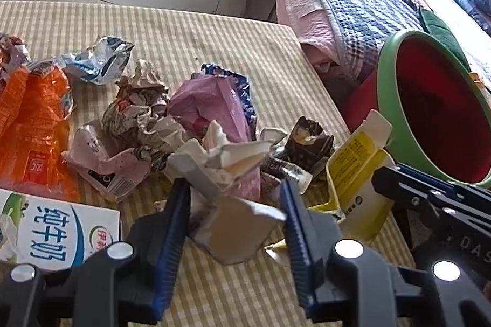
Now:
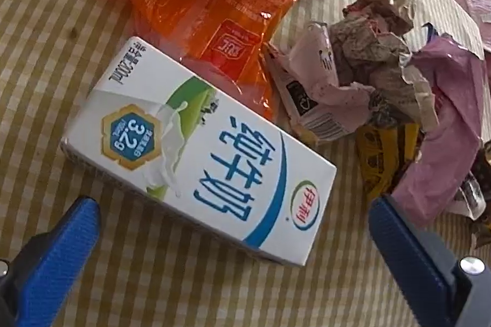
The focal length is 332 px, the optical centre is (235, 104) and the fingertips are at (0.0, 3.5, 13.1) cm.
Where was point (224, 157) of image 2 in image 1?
[40, 229]
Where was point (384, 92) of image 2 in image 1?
[145, 146]
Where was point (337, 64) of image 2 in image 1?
[108, 144]
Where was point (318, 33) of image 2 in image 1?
[83, 132]
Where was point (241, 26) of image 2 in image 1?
[38, 150]
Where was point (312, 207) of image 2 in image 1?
[106, 240]
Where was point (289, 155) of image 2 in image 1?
[80, 215]
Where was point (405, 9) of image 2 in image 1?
[144, 79]
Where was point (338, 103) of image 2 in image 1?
[116, 169]
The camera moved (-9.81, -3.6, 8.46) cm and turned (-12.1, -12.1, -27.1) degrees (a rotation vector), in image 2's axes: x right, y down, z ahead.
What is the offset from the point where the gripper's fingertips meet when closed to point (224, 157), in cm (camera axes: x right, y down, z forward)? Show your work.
Same point in image 1: (40, 229)
Lens distortion: too large to triangulate
Depth by eye: about 12.6 cm
Right of the camera = (x - centre x) * depth / focal length = (224 - 235) * 12.6 / 332 = -0.4 cm
Down from the camera = (y - centre y) * depth / focal length = (157 - 104) * 12.6 / 332 = 2.0 cm
Offset = (right, down, depth) - fingertips = (-0.4, 2.0, 12.6) - (0.0, 3.5, 13.1) = (-0.4, -1.5, -0.5) cm
Between the fingers? maybe
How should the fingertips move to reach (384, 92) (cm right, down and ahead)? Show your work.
Same point in image 1: (145, 146)
Lens distortion: too large to triangulate
Depth by eye: about 17.7 cm
Right of the camera: about 8.5 cm
Down from the camera: about -0.6 cm
Offset = (right, down, depth) - fingertips = (8.5, -0.6, 17.7) - (0.0, 3.5, 13.1) = (8.5, -4.1, 4.6) cm
Between the fingers? no
